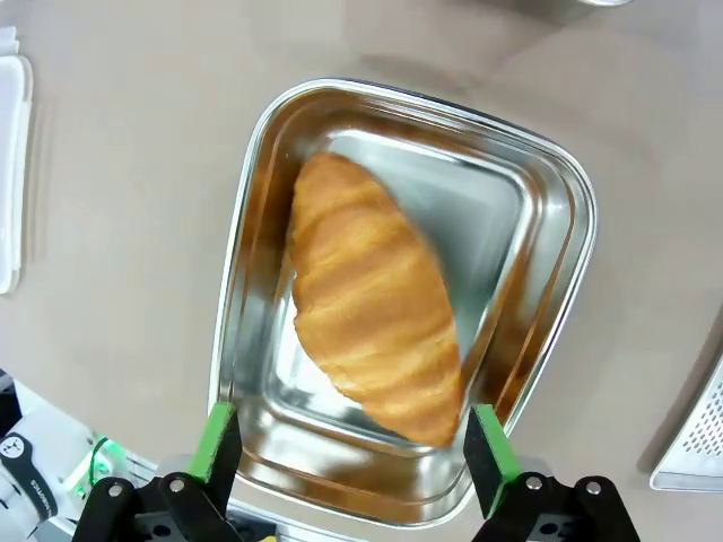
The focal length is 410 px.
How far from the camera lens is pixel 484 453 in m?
0.112

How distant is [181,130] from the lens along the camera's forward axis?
19.1cm

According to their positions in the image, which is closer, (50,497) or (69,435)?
(50,497)

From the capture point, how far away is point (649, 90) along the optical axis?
150 millimetres

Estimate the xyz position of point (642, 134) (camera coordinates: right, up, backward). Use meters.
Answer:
(0.136, 0.070, -0.158)

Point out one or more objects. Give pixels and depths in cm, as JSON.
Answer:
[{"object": "steel container", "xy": [542, 216], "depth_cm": 16.5}, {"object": "croissant", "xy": [373, 317], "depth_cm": 15.9}]

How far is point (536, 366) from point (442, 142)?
0.101 metres

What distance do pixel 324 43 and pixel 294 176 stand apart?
66mm

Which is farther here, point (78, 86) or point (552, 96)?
point (78, 86)

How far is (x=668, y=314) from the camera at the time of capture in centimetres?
18.3

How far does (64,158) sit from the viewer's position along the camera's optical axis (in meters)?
0.206

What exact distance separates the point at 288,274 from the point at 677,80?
0.226 metres

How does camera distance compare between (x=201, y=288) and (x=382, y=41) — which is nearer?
(x=382, y=41)

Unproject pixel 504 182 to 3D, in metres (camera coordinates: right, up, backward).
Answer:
(0.063, 0.043, -0.172)

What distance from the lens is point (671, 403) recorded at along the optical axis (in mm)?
199

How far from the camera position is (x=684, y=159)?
0.514 ft

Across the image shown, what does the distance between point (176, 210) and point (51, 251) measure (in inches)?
4.81

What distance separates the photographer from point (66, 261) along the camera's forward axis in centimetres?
23.0
